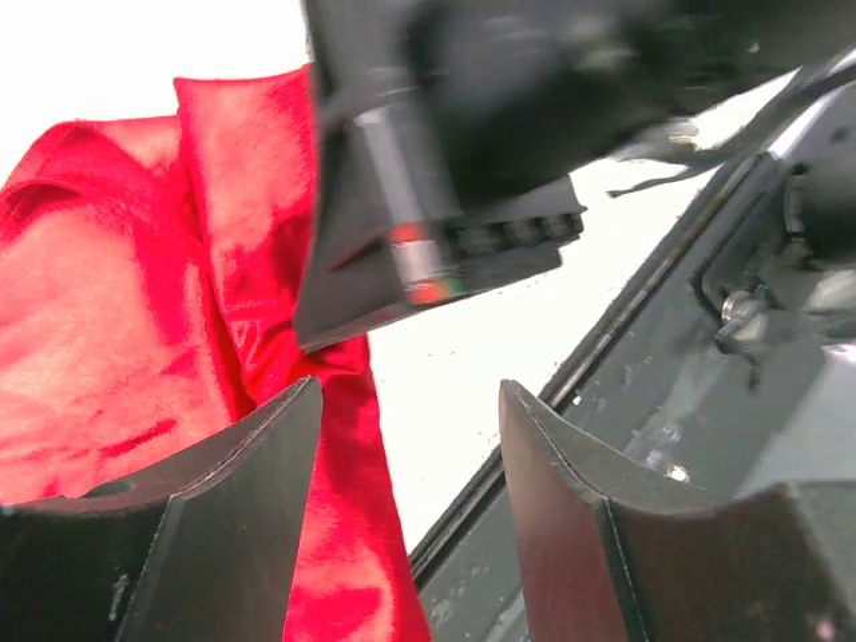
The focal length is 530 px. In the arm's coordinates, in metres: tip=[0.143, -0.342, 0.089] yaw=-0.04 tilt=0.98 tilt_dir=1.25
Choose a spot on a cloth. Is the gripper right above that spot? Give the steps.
Cloth: at (155, 233)
Going straight down, the gripper lands at: (355, 383)
Error right in the picture ≈ -0.072 m
Error up in the picture ≈ 0.054 m
Picture right, in the arm's axes = (cos(yaw), sin(yaw)) = (cos(-0.04), sin(-0.04)) = (0.999, -0.040)
Picture up, in the arm's axes = (-sin(yaw), cos(yaw)) = (0.040, 0.999)
Move = error right · picture right + error up · picture up = -0.072 · (0.999, -0.040) + 0.054 · (0.040, 0.999) = (-0.070, 0.057) m
New position = tip + move = (0.143, -0.342) + (-0.070, 0.057) = (0.073, -0.285) m
Length of the move = √((-0.070)² + 0.057²) = 0.090 m
Lined up (within 0.02 m)? 0.090 ≥ 0.02, so no
